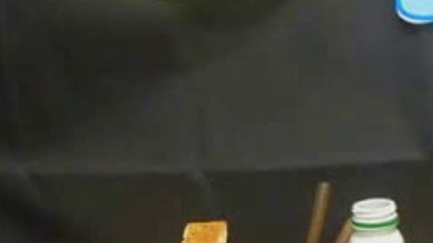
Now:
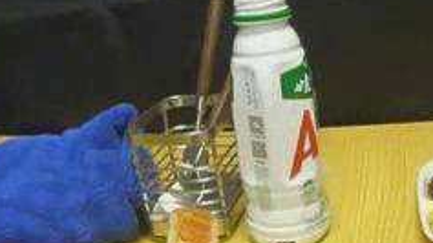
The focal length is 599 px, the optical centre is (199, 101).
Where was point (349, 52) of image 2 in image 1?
[426, 225]
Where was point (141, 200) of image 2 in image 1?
out of view
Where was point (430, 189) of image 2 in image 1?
out of view
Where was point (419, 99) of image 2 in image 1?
out of view
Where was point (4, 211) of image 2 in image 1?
out of view
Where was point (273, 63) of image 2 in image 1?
out of view
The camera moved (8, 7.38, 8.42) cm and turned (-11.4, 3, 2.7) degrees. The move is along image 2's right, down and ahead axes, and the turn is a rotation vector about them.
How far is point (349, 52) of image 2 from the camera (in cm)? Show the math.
In image 1: (426, 225)
Lens distortion: too large to triangulate
Depth by eye ≈ 63.6 cm
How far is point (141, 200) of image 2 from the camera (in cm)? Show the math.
In image 1: out of view, so can't triangulate
Depth by eye ≈ 47.1 cm
